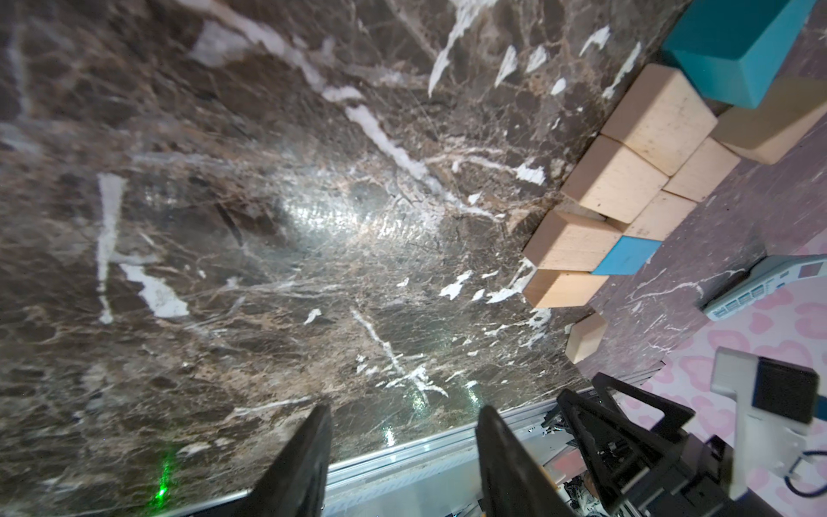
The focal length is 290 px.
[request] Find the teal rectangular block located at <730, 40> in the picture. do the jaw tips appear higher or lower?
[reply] In the picture, the jaw tips appear lower than the teal rectangular block located at <730, 40>.
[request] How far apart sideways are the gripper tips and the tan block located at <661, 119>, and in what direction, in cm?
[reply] Best guess: 11.5 centimetres to the right.
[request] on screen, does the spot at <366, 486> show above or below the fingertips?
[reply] The spot at <366, 486> appears below the fingertips in the picture.
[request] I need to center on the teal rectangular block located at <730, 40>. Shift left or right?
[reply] The answer is right.
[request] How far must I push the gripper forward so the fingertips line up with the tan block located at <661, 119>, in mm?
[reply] The tan block located at <661, 119> is 79 millimetres ahead.
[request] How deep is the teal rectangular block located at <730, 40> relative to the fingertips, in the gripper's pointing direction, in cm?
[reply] Roughly 6.5 centimetres.
